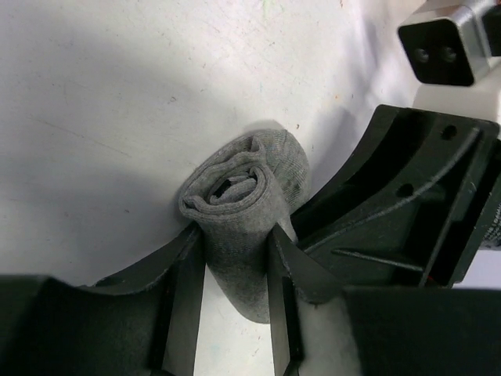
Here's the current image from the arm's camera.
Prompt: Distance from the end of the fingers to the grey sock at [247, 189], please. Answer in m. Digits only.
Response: 0.022

